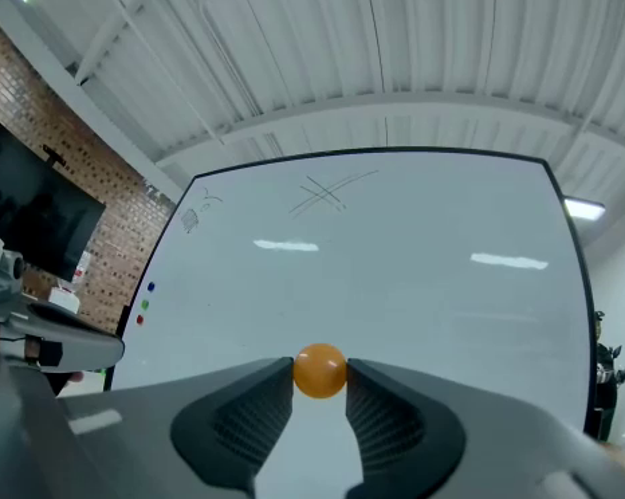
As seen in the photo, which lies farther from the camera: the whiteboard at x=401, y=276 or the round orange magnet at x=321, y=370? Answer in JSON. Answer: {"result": "whiteboard"}
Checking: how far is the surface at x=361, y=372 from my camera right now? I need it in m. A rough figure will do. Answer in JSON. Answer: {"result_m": 0.09}
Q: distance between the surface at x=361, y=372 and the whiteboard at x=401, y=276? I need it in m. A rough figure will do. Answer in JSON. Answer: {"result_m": 0.28}
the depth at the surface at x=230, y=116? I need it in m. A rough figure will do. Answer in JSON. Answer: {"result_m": 1.91}
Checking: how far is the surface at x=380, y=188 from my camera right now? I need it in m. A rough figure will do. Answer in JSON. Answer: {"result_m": 0.44}
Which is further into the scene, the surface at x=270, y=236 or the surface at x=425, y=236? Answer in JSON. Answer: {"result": "surface at x=270, y=236"}
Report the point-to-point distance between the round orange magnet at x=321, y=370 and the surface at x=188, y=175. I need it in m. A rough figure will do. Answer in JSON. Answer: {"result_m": 3.44}
